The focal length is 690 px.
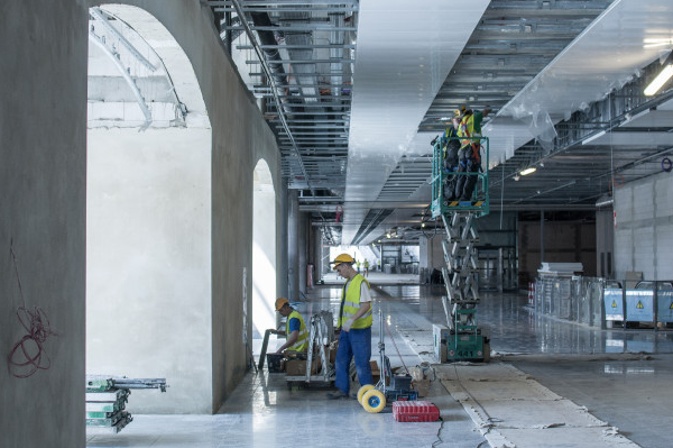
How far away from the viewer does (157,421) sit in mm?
7882

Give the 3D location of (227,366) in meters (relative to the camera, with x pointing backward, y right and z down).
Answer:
(-9.34, -1.47, 1.92)

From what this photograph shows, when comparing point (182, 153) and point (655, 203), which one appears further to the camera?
point (655, 203)

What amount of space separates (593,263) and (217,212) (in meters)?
35.3

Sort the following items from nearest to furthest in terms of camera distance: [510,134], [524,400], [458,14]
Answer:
1. [458,14]
2. [524,400]
3. [510,134]

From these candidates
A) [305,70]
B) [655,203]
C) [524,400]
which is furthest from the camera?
[655,203]

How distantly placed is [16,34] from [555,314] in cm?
1995

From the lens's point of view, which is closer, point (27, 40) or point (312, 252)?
point (27, 40)

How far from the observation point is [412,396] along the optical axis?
8.69m

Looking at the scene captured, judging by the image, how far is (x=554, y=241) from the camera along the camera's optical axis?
3960cm

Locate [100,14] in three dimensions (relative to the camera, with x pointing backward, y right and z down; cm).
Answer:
(-645, -222, -197)

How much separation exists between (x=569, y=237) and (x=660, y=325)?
70.9 ft

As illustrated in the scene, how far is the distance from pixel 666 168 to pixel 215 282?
16.9m

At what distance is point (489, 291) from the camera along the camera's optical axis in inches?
1492

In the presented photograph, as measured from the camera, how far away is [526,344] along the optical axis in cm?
1522

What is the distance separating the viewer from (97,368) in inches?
321

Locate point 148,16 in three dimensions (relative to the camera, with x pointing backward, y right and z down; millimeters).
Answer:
(-5708, -1562, -1726)

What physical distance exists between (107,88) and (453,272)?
265 inches

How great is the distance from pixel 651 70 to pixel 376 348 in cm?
716

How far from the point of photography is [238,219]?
10.3m

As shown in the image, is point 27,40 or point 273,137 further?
point 273,137

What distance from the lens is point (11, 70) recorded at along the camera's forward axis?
3260mm

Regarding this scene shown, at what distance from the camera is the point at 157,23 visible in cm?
593
